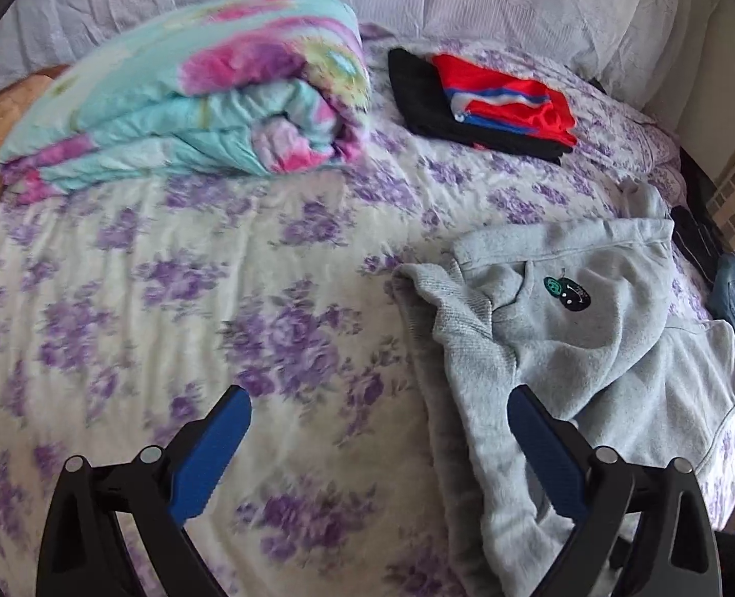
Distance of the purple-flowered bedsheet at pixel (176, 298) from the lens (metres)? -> Maybe 0.172 metres.
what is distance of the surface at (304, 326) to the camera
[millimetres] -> 178 millimetres from the camera.
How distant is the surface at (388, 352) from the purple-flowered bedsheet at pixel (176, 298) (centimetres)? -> Looks like 13.5 centimetres.
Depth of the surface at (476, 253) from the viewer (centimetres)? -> Its depth is about 20.6 centimetres.
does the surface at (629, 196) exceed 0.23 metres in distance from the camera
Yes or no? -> Yes.
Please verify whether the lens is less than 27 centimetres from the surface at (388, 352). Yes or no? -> Yes.
